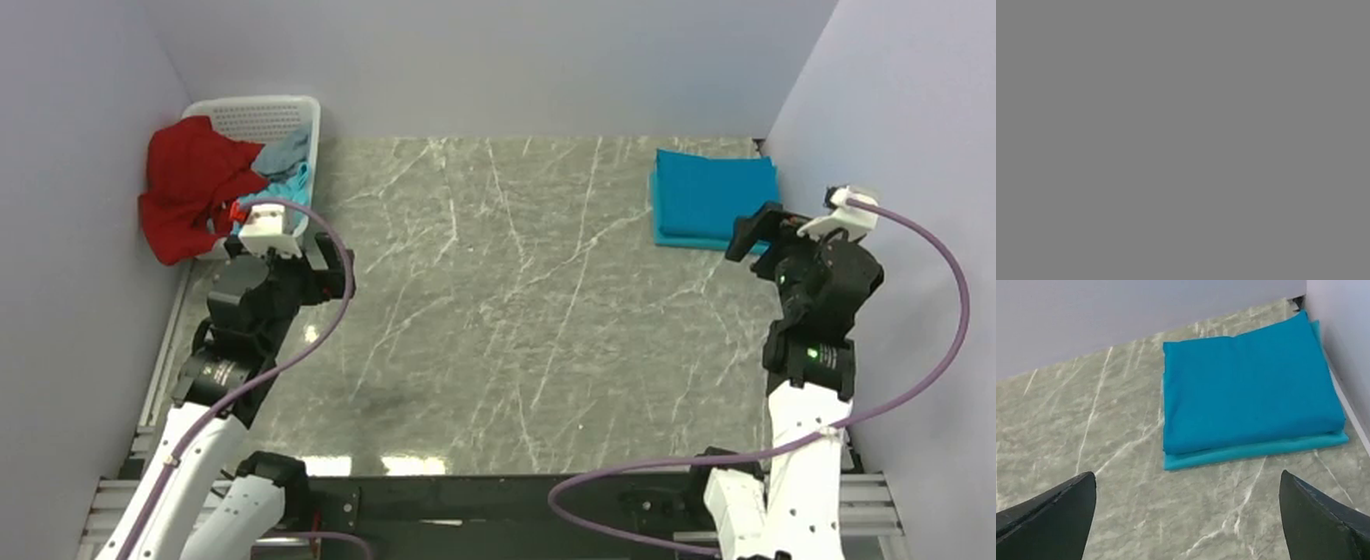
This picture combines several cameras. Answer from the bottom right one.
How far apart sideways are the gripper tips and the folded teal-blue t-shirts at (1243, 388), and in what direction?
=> Right: 2.6 inches
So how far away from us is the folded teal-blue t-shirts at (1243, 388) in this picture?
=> 18.4 inches
